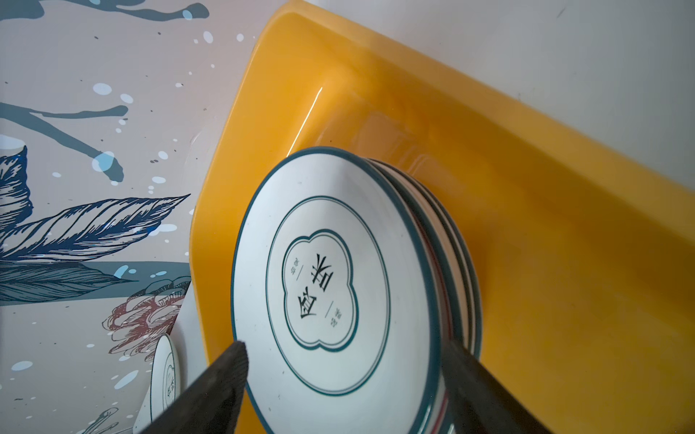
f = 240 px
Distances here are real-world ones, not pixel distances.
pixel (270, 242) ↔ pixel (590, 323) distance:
0.189 metres.
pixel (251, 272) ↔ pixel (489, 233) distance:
0.174 metres.
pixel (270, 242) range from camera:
0.193 metres.
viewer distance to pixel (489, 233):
0.135 metres.
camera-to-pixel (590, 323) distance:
0.105 metres.
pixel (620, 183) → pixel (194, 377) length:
0.550 metres.
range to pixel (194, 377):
0.412 metres.
